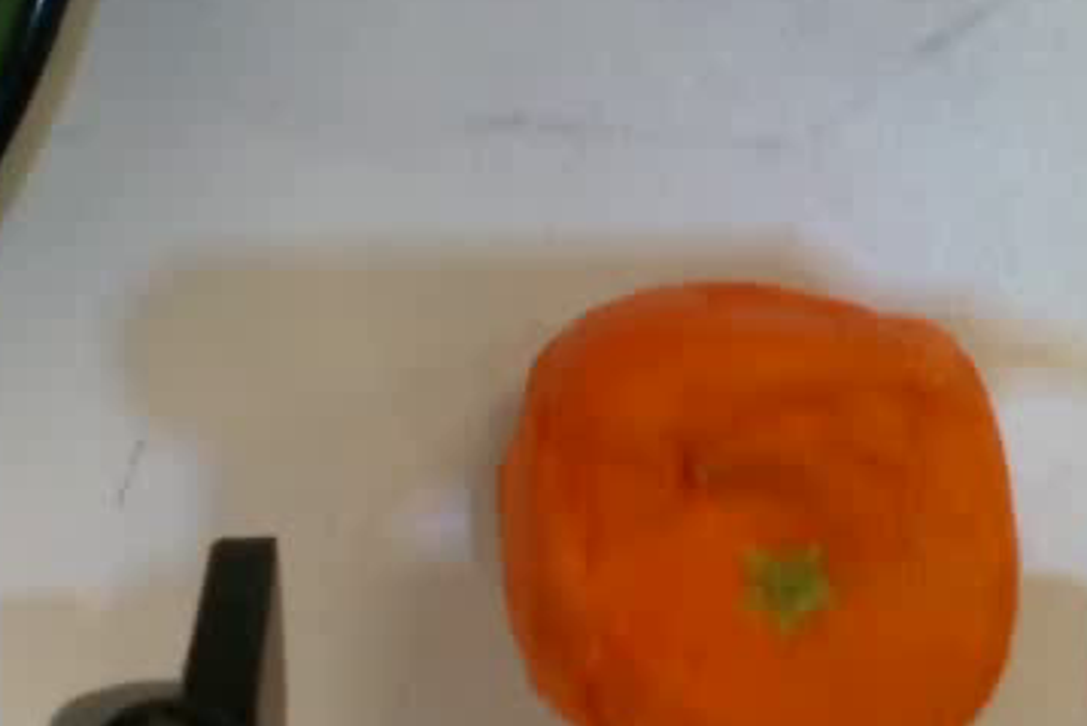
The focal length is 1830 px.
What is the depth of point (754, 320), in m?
0.212
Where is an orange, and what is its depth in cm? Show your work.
Location: (763, 533)
Edge pixels: (502, 540), (1018, 540)
Size in pixels = 1018 - 502 = 516 px
Physical size ≈ 5.7 cm
Depth = focal length * physical size / size in pixels = 1830 * 5.7 / 516 = 20.2 cm
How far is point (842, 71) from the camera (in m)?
0.241
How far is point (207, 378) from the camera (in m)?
0.252
